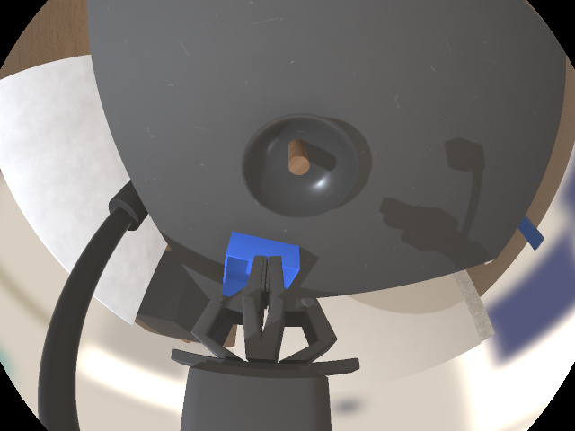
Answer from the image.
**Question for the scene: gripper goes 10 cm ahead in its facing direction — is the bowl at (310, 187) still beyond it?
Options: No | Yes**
Yes

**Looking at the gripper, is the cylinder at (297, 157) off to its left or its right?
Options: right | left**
right

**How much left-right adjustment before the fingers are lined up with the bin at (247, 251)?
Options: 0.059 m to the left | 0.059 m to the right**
0.059 m to the left

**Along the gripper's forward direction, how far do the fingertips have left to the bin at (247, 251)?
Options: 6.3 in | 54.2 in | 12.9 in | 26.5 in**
6.3 in

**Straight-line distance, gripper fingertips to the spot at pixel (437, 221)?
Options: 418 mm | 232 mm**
418 mm

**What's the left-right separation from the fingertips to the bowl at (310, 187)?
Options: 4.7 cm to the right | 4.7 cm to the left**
4.7 cm to the right

